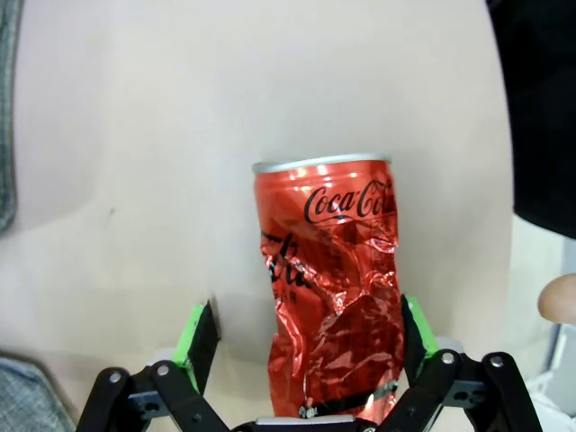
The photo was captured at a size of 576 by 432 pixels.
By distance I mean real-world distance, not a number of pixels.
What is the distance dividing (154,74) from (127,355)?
141mm

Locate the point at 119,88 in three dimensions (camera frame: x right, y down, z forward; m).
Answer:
(-0.080, -0.064, 0.134)

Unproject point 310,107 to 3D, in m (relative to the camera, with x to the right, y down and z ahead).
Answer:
(0.010, -0.051, 0.139)

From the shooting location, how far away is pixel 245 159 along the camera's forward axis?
0.461 ft

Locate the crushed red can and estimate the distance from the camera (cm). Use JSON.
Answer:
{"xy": [329, 283], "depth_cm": 9.6}

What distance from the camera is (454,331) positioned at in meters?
0.155

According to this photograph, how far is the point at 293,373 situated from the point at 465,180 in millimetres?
119

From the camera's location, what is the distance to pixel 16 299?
144 mm

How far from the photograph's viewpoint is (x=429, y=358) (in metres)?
0.096

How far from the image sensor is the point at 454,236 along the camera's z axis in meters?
0.148

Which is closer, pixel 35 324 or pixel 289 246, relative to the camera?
pixel 289 246

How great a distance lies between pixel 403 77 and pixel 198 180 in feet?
0.347

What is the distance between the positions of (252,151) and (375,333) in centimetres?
8.9

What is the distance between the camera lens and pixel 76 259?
14.3 centimetres

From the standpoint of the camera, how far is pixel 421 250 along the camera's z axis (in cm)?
14.8

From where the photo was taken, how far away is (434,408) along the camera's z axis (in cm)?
7.1

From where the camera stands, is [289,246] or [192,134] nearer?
[289,246]
